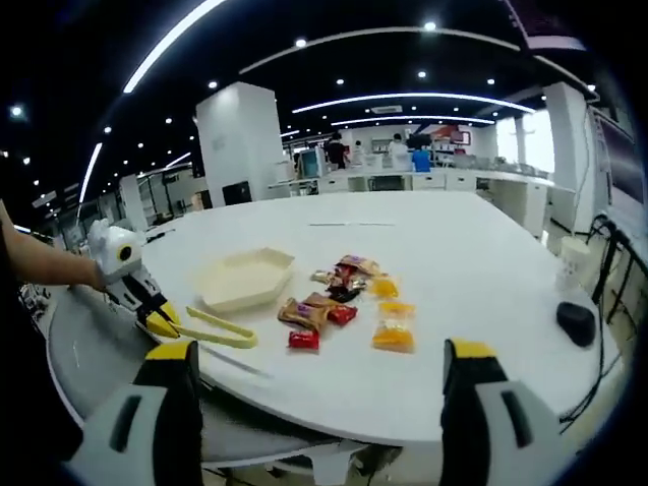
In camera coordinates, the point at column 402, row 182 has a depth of 3.17 meters.
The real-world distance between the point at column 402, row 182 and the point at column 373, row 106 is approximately 3.55 meters.
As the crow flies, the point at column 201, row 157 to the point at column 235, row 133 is 0.87 meters.
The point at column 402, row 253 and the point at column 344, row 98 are 5.13 meters apart.
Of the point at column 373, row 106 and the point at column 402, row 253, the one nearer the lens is the point at column 402, row 253.
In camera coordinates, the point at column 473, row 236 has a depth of 0.46 meters.
